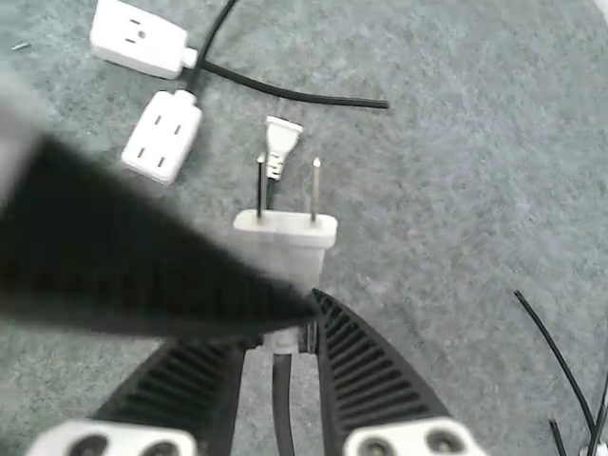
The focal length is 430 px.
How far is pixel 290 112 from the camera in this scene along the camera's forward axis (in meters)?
0.291

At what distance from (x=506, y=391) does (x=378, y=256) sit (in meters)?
0.140

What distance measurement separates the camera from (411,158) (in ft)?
1.017

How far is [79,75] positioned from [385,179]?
0.205 m

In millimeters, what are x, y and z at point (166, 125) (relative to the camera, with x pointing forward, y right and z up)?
(251, -86, 60)

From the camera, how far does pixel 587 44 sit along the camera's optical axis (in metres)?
0.359

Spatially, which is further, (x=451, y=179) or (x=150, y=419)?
(x=451, y=179)

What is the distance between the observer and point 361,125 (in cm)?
30.2

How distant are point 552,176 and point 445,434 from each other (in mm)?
321

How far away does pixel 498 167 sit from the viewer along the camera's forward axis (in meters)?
0.328

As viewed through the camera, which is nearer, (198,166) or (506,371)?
(198,166)

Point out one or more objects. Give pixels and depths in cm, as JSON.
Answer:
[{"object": "worktop", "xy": [456, 171], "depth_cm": 31.8}]

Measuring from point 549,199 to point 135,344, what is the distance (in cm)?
31.6

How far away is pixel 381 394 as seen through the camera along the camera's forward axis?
0.089 meters

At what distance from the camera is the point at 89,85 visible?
26.0 centimetres

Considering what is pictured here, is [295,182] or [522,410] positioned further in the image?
[522,410]

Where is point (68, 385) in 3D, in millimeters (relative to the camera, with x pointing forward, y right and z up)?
(247, -140, -90)

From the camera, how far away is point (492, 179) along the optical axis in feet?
1.068
